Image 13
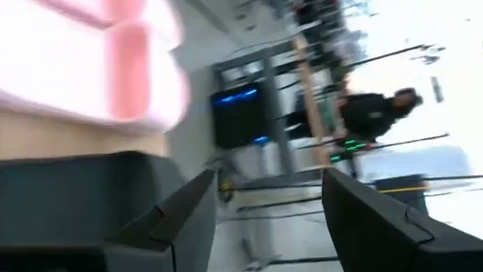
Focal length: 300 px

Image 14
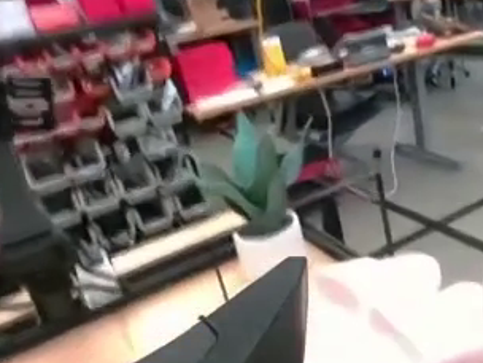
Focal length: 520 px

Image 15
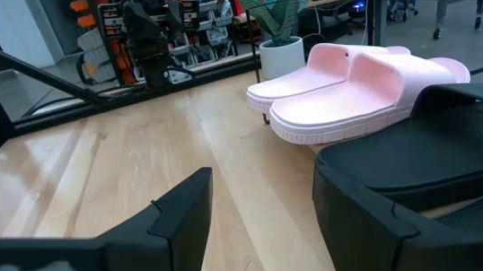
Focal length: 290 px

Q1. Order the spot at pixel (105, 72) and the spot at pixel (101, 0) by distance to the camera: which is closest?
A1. The spot at pixel (101, 0).

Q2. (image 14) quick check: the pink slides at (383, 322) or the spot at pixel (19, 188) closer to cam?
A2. The pink slides at (383, 322), by the look of it.

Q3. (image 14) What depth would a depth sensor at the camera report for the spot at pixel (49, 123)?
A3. Its depth is about 0.54 m.

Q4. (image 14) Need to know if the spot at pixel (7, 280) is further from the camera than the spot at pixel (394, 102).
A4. nope

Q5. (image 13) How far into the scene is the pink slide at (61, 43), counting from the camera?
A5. Around 0.22 m.

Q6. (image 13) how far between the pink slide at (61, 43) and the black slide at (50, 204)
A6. Around 0.12 m.

